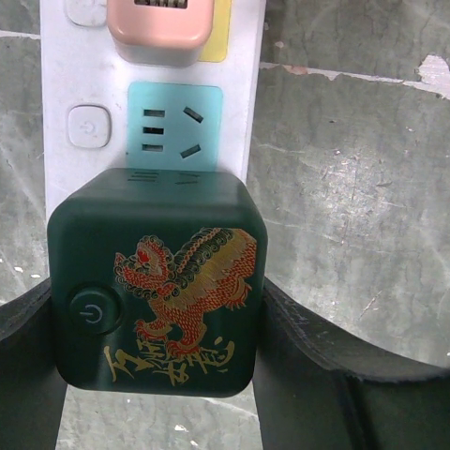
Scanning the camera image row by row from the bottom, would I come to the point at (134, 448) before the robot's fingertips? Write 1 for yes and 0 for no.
1.

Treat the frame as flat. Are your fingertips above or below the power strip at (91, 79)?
The fingertips appear below the power strip at (91, 79) in the frame.

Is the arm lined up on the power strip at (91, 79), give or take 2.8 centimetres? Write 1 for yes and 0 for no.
0

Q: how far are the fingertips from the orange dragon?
About 5 centimetres.

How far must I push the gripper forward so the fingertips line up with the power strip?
About 5 centimetres, forward only.

